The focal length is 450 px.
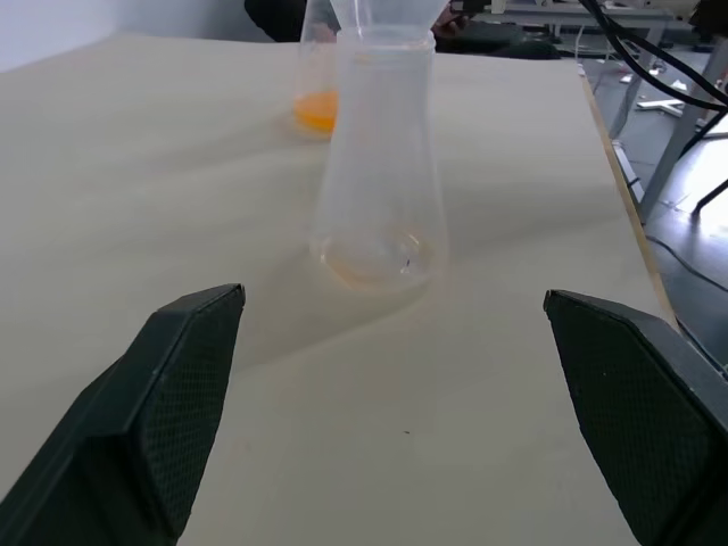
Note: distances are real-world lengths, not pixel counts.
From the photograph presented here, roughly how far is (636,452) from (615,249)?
262 mm

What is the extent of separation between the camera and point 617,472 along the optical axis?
74 mm

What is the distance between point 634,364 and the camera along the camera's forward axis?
7.0cm

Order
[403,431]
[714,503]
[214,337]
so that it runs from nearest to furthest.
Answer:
[714,503] < [214,337] < [403,431]

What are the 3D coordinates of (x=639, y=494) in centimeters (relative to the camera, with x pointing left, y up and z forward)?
(-4.3, -3.4, 6.9)

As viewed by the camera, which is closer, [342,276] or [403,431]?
[403,431]

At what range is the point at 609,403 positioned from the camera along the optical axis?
77mm

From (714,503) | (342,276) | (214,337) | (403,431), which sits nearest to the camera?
(714,503)

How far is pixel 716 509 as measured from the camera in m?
0.06

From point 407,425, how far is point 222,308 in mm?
118

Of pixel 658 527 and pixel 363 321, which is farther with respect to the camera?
pixel 363 321

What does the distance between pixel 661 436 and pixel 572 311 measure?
0.105ft

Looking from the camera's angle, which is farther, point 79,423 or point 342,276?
point 342,276

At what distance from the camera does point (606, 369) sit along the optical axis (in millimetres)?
78

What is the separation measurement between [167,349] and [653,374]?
0.07 meters

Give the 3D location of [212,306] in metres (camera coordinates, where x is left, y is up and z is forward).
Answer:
(0.028, -0.006, 0.083)

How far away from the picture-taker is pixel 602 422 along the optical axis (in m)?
0.08

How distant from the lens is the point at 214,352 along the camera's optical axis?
0.08m

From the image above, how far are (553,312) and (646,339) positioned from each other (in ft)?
0.10

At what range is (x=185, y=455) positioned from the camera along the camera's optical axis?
0.223 feet

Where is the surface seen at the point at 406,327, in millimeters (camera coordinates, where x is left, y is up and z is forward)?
(-23, -27, 229)

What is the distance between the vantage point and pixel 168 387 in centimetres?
6.4
